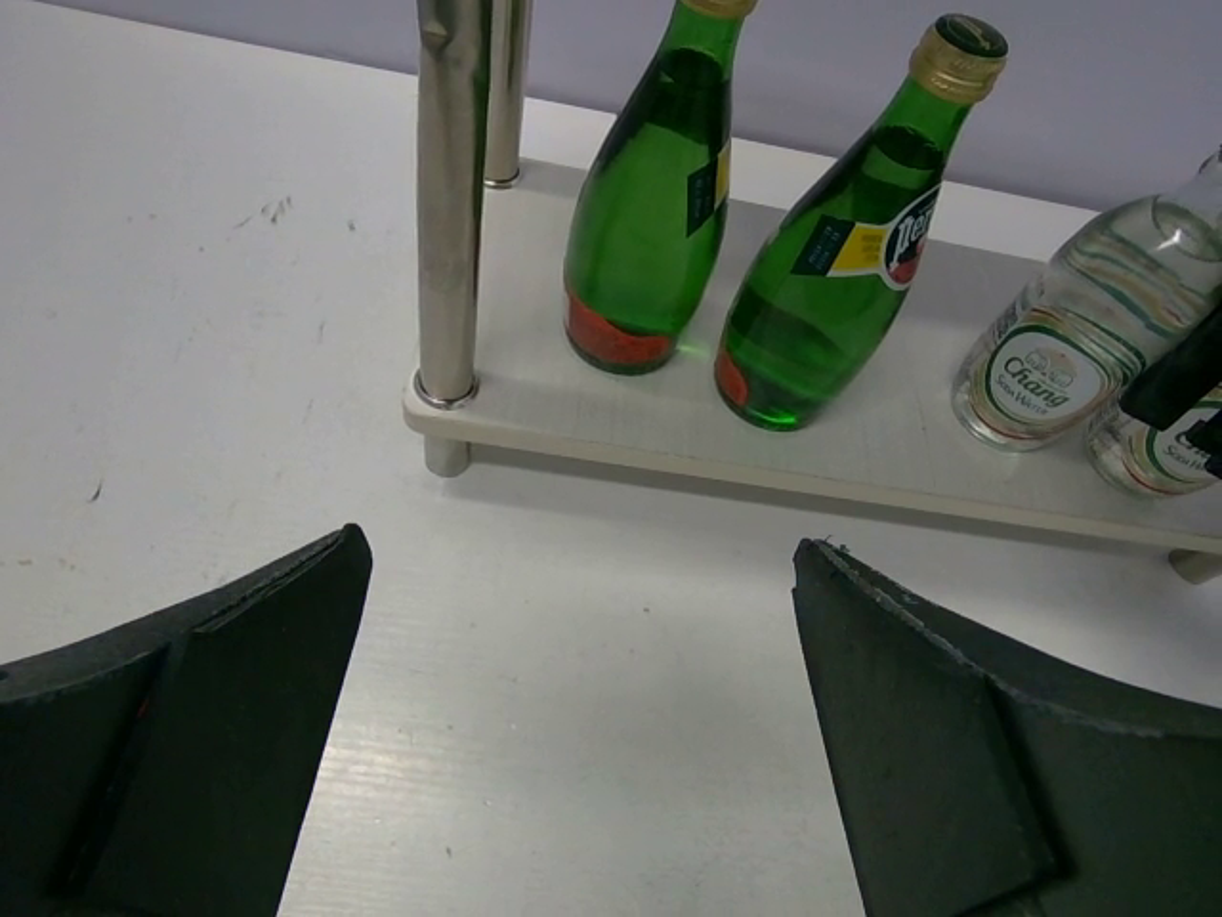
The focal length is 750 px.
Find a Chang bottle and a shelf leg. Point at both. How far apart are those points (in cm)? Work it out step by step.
Chang bottle: at (1127, 287), depth ≈ 30.7 cm
Shelf leg: at (1198, 568), depth ≈ 44.8 cm
Offset across the image ≈ 19.7 cm
Depth offset = 44.8 - 30.7 = 14.1 cm
Straight-line distance = sqrt(offset across the image^2 + depth offset^2) = sqrt(19.7^2 + 14.1^2) = 24.2 cm
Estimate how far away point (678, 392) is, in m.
0.376
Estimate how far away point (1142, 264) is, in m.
0.302
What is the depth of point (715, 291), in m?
0.420
